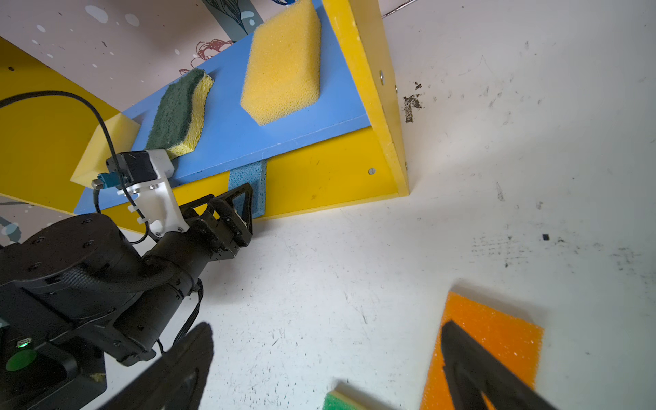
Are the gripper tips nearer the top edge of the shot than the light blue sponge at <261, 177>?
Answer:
no
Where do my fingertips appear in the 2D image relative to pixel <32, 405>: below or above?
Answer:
above
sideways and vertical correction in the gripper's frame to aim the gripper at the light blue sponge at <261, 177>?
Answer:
left by 4.4 inches, then down by 1.9 inches
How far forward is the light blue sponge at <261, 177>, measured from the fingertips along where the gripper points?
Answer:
11.7 inches
